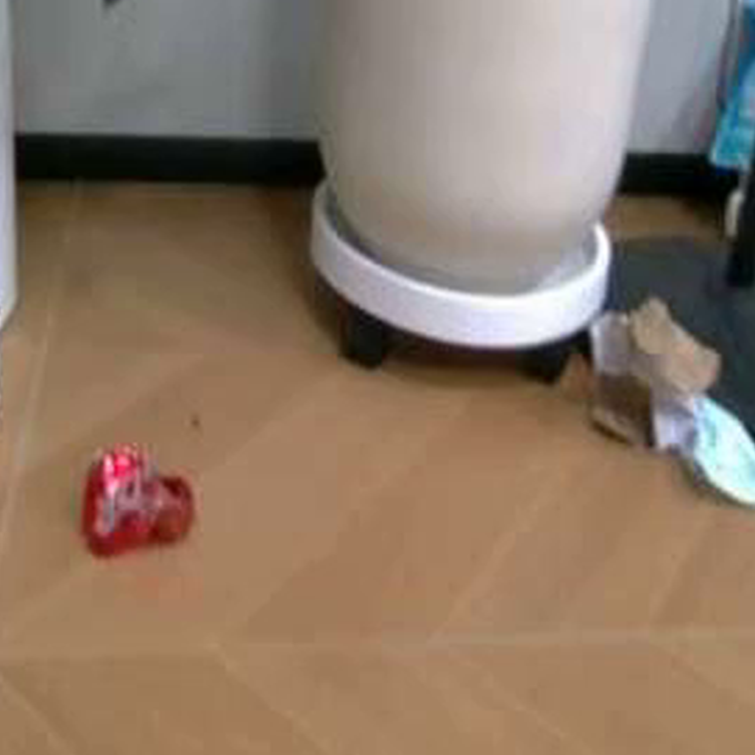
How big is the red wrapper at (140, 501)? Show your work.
Actual size: about 11.0 cm
Endpoints: (82, 501), (193, 501)
Size in the image = 193 - 82 = 111 px
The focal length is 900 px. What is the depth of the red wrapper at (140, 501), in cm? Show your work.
Depth = focal length * actual size / size in the image = 900 * 11.0 / 111 = 89.2 cm
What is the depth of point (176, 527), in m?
0.874
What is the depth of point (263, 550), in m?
0.886
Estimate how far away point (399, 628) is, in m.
0.822
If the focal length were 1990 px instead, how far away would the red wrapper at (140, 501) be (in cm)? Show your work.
Depth = focal length * actual size / size in the image = 1990 * 11.0 / 111 = 197.2 cm
